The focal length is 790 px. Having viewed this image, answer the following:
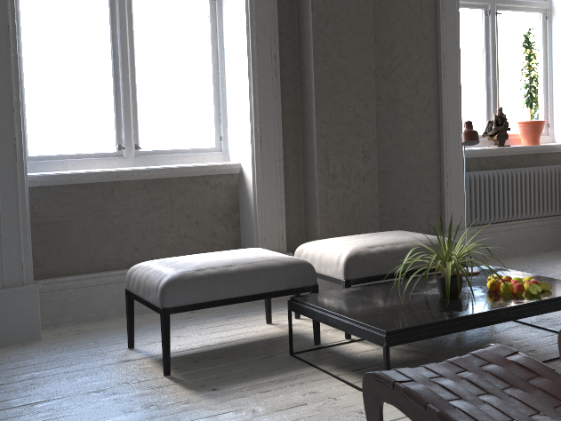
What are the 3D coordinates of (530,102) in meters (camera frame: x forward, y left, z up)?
(6.41, -2.09, 0.90)

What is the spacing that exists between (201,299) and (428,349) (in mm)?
1144

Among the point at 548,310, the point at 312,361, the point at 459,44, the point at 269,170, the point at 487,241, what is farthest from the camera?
the point at 487,241

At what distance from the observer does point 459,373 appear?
2.42 meters

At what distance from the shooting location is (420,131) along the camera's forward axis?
563 cm

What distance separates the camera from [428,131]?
223 inches

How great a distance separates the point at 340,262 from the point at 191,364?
92 cm

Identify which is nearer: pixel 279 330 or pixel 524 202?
pixel 279 330

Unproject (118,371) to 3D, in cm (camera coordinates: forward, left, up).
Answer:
(384, 76, -76)

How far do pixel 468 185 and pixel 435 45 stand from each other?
113cm

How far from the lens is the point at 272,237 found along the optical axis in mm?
5118

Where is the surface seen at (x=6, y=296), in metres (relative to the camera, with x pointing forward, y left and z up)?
(4.39, 1.46, -0.46)

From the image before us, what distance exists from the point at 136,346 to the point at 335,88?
2.03 m

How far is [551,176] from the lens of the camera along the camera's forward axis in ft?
21.1

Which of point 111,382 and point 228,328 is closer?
point 111,382

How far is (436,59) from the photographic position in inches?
222

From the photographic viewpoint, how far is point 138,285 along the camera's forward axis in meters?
3.99

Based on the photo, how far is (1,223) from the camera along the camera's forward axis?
4.37m

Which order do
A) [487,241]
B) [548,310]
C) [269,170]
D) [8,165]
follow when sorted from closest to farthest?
1. [548,310]
2. [8,165]
3. [269,170]
4. [487,241]

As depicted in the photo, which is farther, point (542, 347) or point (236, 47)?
point (236, 47)

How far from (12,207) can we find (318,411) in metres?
2.17

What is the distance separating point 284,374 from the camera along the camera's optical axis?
365 cm

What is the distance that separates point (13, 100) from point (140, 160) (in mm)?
967
